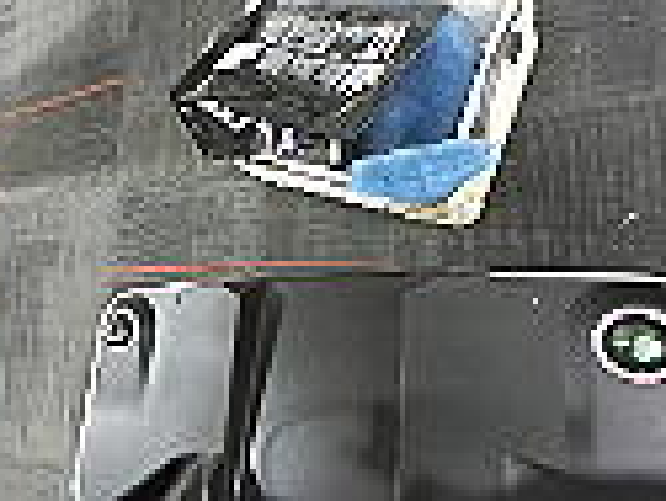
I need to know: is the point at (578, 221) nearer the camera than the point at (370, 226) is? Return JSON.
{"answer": true}
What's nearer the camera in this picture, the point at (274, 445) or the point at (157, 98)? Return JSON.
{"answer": "point at (274, 445)"}
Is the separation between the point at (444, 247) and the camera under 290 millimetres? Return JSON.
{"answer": false}
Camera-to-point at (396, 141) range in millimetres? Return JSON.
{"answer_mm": 631}
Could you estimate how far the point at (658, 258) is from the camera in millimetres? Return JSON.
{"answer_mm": 610}
